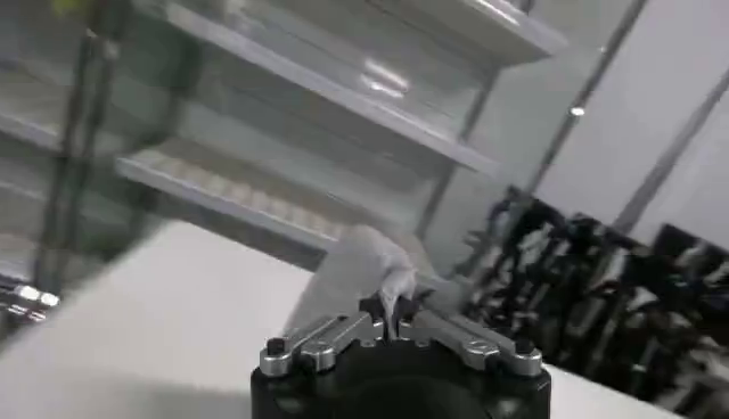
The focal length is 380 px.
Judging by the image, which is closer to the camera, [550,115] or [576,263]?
[550,115]

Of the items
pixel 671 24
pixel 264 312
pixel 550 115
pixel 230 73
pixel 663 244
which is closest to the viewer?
pixel 264 312

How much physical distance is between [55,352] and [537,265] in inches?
45.19

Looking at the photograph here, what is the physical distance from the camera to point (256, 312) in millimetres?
495

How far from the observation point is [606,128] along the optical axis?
5.638 feet

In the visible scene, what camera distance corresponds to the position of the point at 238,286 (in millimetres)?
529

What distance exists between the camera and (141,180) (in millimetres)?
905

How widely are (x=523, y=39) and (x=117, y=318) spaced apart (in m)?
1.140

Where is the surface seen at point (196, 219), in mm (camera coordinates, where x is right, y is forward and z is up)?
(-447, 991, -13)

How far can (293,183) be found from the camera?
127.3 cm

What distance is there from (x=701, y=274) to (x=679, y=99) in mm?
806

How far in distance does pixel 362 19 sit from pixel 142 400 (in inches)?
42.81

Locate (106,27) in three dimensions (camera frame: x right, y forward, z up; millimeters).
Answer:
(-498, 717, 359)

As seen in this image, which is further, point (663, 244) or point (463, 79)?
point (663, 244)

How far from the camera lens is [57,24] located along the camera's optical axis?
0.977 meters

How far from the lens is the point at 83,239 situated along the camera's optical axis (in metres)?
0.897

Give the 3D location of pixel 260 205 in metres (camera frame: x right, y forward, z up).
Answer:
(-0.285, 1.016, 0.024)

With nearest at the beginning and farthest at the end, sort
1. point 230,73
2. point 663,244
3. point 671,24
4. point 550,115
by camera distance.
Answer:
point 550,115 → point 230,73 → point 671,24 → point 663,244

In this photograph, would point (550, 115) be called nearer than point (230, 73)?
Yes

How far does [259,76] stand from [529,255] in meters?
1.033

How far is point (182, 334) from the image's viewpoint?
16.02 inches

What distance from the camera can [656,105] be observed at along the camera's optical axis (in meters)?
1.721

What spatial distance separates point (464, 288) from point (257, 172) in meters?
0.739
